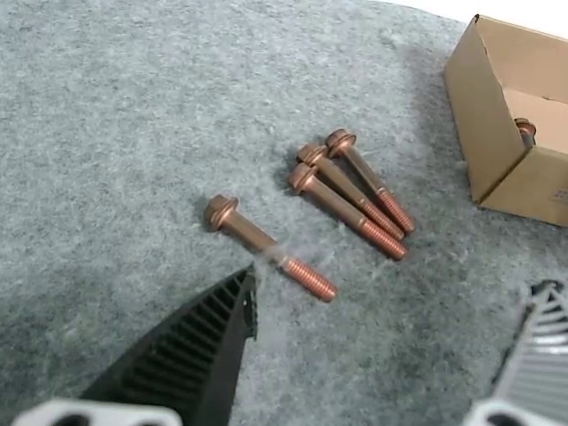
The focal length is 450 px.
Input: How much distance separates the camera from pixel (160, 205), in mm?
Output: Around 229 millimetres
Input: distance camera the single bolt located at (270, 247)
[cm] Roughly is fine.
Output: Around 23 centimetres
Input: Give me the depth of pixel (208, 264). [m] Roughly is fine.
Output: Around 0.21 metres
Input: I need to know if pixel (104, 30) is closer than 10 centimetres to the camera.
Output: No
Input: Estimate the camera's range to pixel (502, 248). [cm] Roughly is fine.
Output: Around 27 centimetres
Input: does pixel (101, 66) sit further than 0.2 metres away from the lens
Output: Yes
